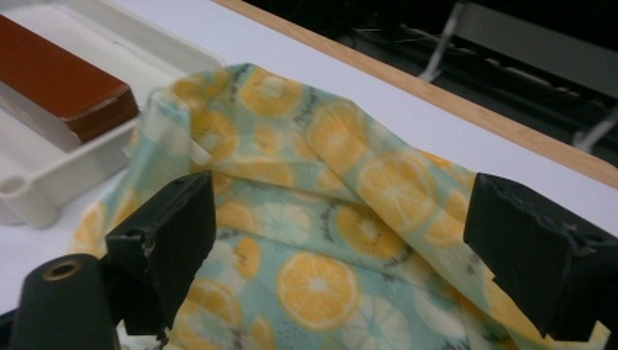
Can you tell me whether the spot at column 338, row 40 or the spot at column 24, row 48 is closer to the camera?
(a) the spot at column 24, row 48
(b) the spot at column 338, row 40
a

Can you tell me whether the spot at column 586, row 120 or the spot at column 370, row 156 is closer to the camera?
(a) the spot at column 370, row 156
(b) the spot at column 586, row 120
a

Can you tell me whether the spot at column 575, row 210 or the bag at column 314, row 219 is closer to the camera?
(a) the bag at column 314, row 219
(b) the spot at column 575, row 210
a

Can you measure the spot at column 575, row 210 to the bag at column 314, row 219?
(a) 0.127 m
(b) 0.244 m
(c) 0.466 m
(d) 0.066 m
b

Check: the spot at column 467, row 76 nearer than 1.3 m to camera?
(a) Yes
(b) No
b

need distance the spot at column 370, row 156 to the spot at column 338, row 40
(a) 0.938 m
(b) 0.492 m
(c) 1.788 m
c

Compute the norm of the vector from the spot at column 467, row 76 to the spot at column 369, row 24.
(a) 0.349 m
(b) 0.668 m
b

